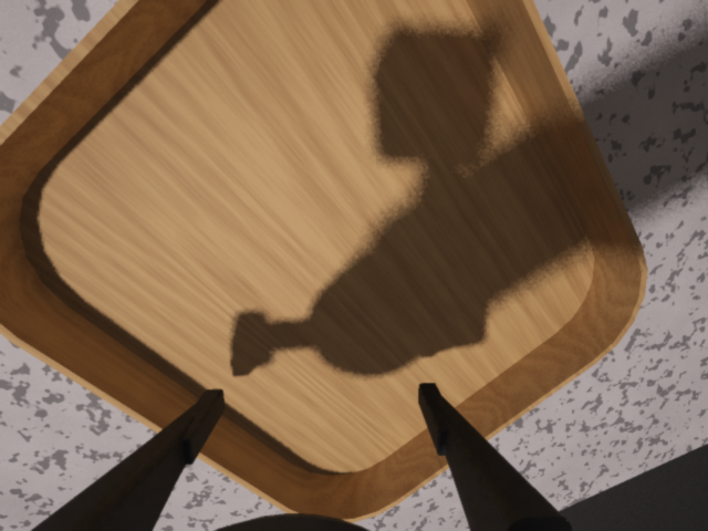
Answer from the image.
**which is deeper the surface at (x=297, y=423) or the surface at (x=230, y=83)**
The surface at (x=297, y=423)

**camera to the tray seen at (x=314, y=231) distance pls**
12.3cm

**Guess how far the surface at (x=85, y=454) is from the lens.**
14.5cm

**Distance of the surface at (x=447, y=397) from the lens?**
16.0cm

